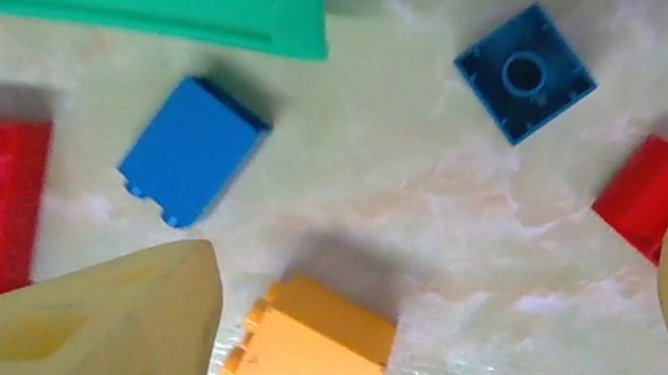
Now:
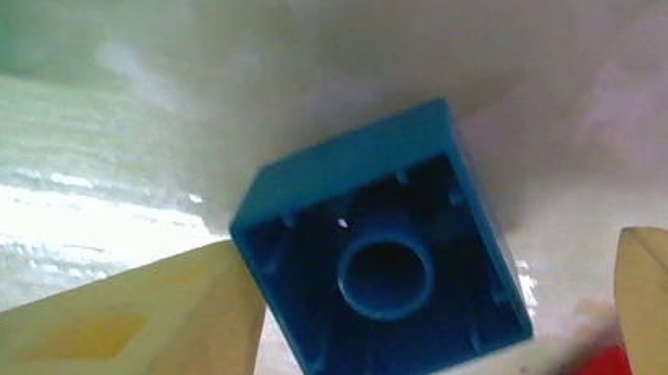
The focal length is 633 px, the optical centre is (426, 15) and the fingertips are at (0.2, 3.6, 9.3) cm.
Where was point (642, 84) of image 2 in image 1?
out of view
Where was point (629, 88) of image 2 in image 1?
out of view
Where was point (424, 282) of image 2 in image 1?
[542, 76]
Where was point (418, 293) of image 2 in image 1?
[539, 82]
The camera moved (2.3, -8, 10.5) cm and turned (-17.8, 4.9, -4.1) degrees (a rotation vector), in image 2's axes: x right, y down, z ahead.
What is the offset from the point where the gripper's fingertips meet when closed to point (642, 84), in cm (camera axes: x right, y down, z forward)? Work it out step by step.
Same point in image 1: out of view, so can't triangulate
Depth ≈ 10.3 cm
Right of the camera = (x - centre x) × depth / focal length = (642 - 426) × 10.3 / 633 = 3.5 cm
Down from the camera = (y - centre y) × depth / focal length = (84 - 15) × 10.3 / 633 = 1.1 cm
From the fingertips = (right, down, depth) - fingertips = (3.5, 1.1, 10.3) - (0.2, 3.6, 9.3) = (3.3, -2.5, 1.0) cm
If I closed now, would that point be between the fingertips? no
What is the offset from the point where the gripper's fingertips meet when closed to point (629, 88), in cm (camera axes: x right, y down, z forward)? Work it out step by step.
Same point in image 1: out of view, so can't triangulate
Depth ≈ 10.3 cm
Right of the camera = (x - centre x) × depth / focal length = (629 - 426) × 10.3 / 633 = 3.3 cm
Down from the camera = (y - centre y) × depth / focal length = (88 - 15) × 10.3 / 633 = 1.2 cm
From the fingertips = (right, down, depth) - fingertips = (3.3, 1.2, 10.3) - (0.2, 3.6, 9.3) = (3.1, -2.4, 1.0) cm
If I closed now, would that point be between the fingertips? no
